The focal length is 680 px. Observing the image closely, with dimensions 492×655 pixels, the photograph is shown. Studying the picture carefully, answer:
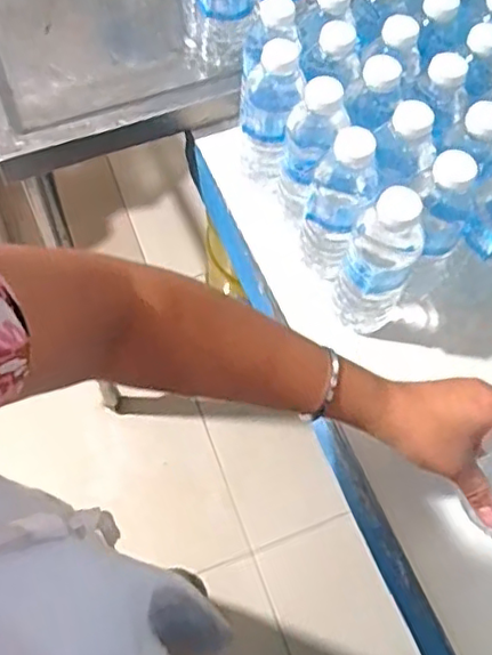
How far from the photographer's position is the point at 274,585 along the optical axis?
4.441ft

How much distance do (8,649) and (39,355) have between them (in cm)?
17.0

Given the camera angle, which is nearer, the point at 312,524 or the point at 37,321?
the point at 37,321

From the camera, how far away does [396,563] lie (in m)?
0.59

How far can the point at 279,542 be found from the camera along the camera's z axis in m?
1.38

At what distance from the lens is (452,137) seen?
1.856 feet

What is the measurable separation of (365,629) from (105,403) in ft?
2.09

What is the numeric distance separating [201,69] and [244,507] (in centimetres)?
92.9

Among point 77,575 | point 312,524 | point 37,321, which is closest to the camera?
point 77,575

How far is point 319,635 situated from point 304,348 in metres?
0.99

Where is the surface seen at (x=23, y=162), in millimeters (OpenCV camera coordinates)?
(-230, -171, 667)

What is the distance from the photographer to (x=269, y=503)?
55.67 inches

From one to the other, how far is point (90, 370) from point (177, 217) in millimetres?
1408

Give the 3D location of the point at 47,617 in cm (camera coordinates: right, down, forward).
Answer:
(-7.1, 10.0, 25.3)

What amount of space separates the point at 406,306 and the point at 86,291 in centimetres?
36.9

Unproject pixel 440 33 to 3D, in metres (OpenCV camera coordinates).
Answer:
(0.191, -0.291, 0.645)

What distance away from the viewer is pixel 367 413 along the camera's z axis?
492mm

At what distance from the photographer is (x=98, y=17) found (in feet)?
2.59

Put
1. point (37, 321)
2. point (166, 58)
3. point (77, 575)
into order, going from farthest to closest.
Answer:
point (166, 58)
point (37, 321)
point (77, 575)

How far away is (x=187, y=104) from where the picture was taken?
0.70 metres

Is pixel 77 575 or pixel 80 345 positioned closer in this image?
pixel 77 575

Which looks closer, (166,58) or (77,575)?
(77,575)

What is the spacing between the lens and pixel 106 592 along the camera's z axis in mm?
296
